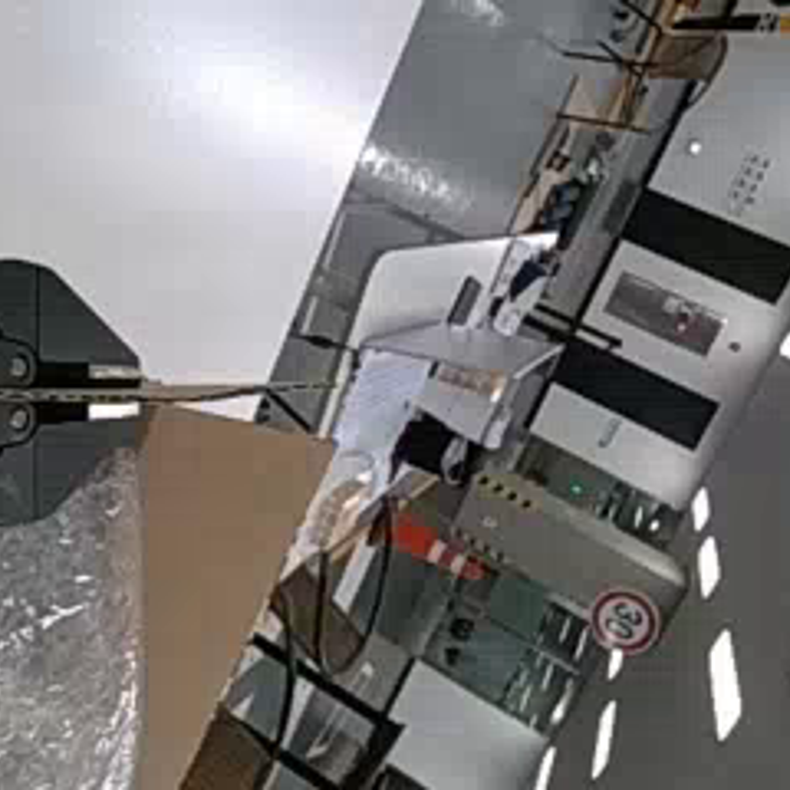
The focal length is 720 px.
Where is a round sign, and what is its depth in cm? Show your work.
Location: (627, 617)
Edge pixels: (590, 622), (659, 622)
Apparent size = 659 − 590 = 69 px
Real size ≈ 45.4 cm
Depth = focal length × real size / apparent size = 720 × 45.4 / 69 = 473.7 cm
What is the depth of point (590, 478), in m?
10.728
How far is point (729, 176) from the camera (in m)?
9.420
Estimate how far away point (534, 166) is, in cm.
429.0
